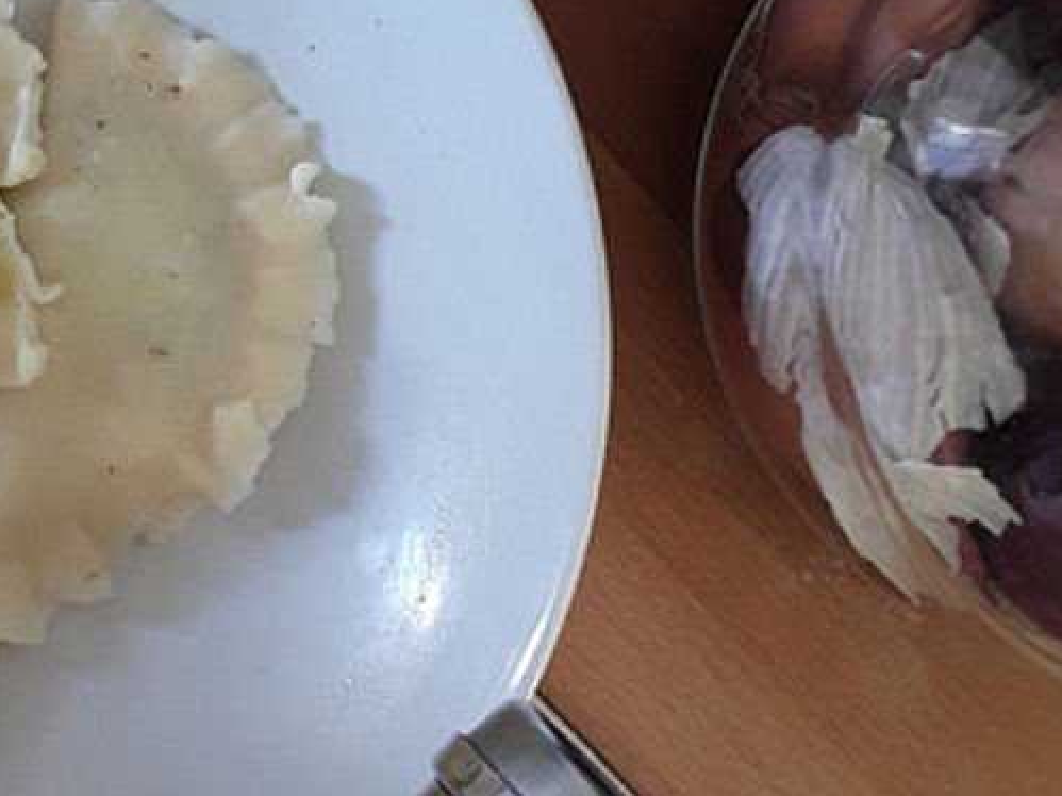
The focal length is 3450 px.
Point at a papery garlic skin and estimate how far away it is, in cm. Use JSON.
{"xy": [873, 335], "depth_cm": 51.8}
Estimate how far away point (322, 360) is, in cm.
54.7
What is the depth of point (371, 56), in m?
0.543
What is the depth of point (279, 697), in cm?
54.4
